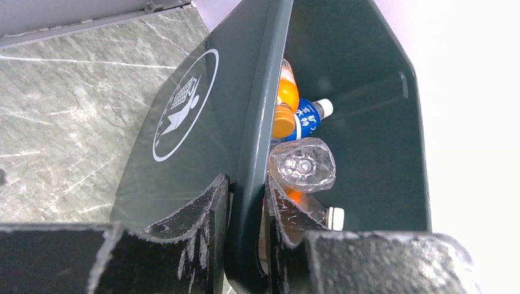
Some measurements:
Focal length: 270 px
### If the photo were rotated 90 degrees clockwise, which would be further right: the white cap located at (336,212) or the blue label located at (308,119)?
The blue label.

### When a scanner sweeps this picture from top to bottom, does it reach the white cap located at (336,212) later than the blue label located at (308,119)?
Yes.

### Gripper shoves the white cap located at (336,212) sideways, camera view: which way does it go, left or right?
Right.

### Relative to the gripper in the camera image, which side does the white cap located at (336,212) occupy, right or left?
Right.

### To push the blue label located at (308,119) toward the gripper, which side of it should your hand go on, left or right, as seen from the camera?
Right.

